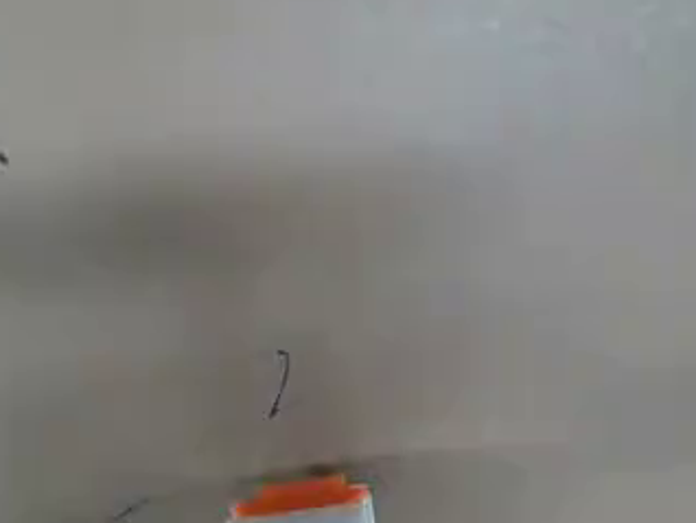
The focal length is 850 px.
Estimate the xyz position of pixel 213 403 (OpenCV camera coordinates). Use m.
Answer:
(-0.039, 0.041, 0.243)

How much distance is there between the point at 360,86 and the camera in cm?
22.9

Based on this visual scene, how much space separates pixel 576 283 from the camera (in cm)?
23.6

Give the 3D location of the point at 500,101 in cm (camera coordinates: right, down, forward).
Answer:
(4.1, -4.2, 22.9)

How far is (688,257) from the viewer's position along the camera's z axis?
9.25 inches

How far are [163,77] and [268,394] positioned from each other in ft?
0.301

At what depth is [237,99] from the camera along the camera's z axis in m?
0.230

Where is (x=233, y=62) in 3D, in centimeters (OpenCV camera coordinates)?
(-3.0, -5.2, 22.8)

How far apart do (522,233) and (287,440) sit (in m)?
0.089

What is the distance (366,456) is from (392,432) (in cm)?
1.1

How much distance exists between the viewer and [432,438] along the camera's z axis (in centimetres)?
24.4

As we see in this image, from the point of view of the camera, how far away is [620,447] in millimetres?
244

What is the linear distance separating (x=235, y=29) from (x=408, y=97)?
4.9 cm

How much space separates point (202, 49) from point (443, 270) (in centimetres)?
8.8

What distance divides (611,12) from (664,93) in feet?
0.084

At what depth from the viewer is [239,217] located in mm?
235

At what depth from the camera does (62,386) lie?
0.242m

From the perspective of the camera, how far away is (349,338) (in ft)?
0.785
